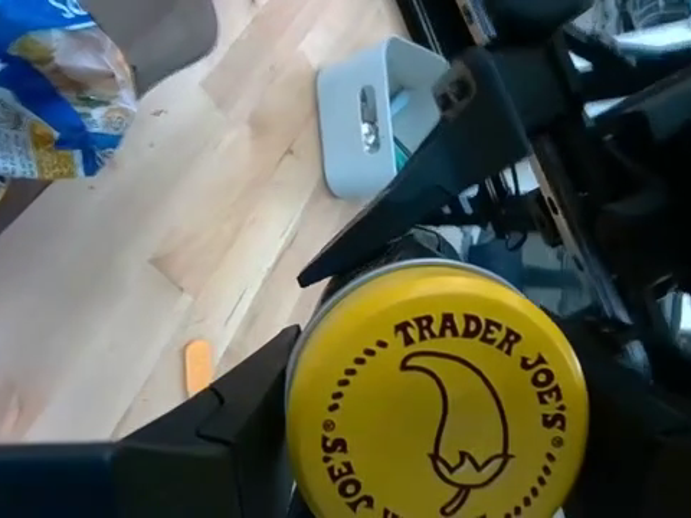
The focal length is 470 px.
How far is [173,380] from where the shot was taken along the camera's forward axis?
321 mm

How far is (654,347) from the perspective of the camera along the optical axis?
0.455 feet

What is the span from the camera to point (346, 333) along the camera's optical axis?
0.070m

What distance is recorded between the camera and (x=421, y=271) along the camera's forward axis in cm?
7.3

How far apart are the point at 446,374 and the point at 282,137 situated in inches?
14.19

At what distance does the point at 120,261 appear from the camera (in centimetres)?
29.2

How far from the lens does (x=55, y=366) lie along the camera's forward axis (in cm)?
26.4

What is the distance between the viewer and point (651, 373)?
0.463 ft

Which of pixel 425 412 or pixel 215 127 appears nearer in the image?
pixel 425 412

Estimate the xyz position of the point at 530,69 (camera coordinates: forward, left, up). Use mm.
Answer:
(118, -48, 49)

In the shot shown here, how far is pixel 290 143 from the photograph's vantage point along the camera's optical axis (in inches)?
16.09

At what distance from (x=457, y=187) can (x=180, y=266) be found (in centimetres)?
24.6

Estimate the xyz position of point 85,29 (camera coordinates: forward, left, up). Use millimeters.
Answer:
(177, 96, 85)

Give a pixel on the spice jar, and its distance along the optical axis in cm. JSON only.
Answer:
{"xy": [438, 400], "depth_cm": 7.0}

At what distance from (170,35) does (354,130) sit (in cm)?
19.0

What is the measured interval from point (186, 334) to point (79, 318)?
0.236ft

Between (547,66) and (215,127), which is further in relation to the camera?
(215,127)

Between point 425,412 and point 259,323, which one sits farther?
point 259,323
